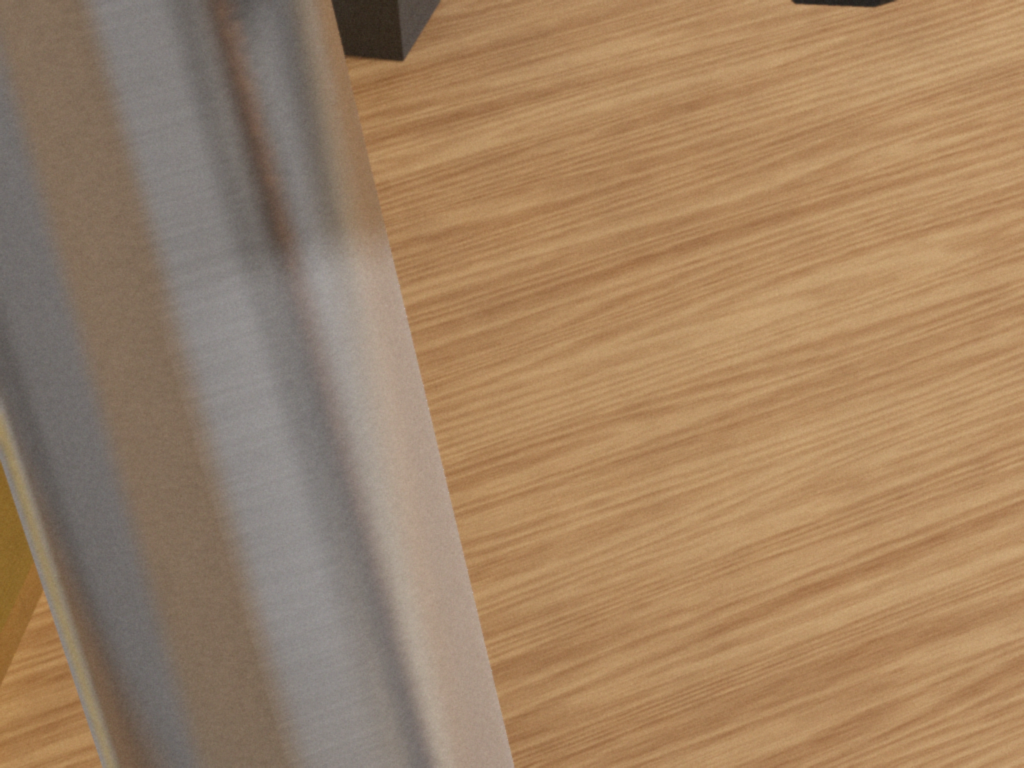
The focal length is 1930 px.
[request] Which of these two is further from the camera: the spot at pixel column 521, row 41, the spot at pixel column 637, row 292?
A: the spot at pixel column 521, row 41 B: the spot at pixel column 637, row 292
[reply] A
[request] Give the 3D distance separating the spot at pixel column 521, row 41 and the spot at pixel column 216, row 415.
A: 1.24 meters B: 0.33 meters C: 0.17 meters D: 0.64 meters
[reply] D
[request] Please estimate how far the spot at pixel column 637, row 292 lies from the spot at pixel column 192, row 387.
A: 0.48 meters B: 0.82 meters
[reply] A
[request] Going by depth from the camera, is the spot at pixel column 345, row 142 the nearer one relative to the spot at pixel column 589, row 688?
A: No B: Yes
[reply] B
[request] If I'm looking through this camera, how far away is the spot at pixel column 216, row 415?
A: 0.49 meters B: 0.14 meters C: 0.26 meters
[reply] C
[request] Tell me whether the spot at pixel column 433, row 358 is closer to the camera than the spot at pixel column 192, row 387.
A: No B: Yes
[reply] A
